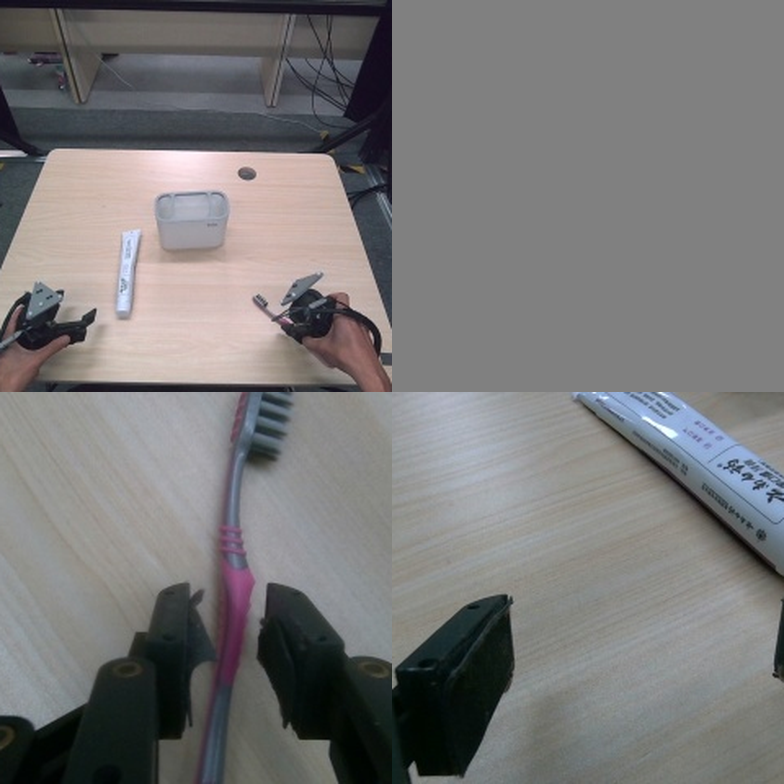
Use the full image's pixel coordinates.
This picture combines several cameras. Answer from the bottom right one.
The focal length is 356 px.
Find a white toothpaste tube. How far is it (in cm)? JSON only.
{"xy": [727, 482], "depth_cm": 15.1}
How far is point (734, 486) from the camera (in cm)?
14.9
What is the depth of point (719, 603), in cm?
14.4
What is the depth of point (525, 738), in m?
0.11
